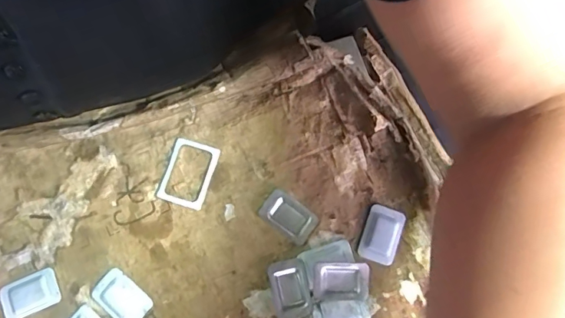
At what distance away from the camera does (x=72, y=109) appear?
28.2 centimetres

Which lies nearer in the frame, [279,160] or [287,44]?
[287,44]

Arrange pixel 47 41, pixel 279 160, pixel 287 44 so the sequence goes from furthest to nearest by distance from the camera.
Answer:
pixel 279 160 → pixel 287 44 → pixel 47 41

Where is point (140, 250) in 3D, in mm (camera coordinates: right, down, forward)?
(-103, 66, 323)

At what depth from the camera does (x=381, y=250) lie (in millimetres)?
321

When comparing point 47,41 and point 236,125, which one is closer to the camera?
point 47,41

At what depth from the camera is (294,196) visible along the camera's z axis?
33.1 cm

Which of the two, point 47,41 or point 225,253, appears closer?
point 47,41

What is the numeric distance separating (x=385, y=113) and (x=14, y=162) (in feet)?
0.928

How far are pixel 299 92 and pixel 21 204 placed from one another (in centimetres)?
22.6

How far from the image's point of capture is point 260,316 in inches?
12.33

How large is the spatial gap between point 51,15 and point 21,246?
182 millimetres

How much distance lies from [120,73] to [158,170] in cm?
9.1

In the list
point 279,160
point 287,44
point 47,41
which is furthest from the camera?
point 279,160

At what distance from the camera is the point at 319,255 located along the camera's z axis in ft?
1.053

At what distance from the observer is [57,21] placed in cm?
22.6

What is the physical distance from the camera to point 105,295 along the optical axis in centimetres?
31.3

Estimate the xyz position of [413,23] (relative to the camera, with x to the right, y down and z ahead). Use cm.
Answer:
(5.5, -5.7, 18.6)

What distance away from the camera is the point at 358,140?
33.7cm

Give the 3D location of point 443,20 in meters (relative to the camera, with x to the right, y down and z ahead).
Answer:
(0.063, -0.054, 0.174)

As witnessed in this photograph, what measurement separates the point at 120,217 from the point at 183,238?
51 mm

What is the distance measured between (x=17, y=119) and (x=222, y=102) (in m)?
0.139

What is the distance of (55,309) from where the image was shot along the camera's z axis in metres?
0.314
